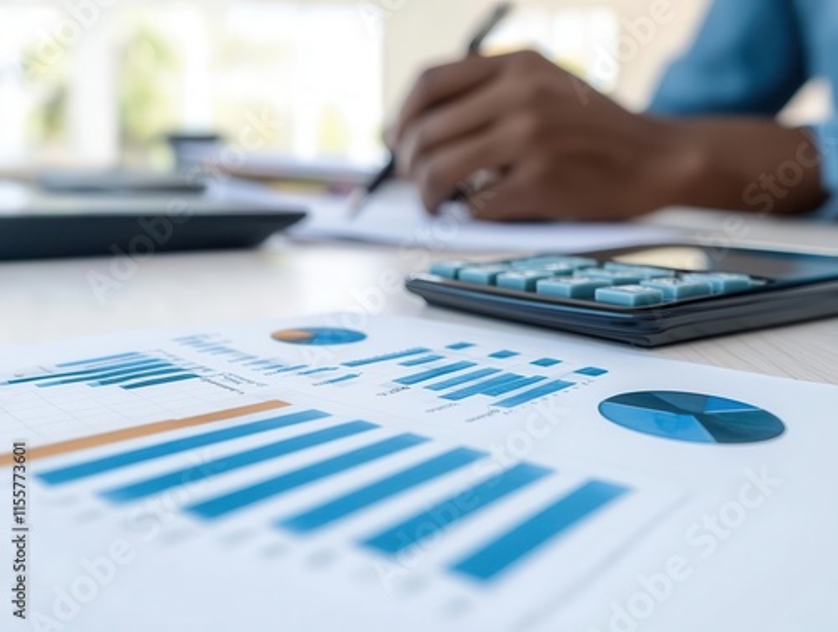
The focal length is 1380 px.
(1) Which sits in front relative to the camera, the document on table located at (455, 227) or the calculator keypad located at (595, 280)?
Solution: the calculator keypad
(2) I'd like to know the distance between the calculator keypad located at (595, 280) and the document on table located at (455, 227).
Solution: around 25.0 centimeters
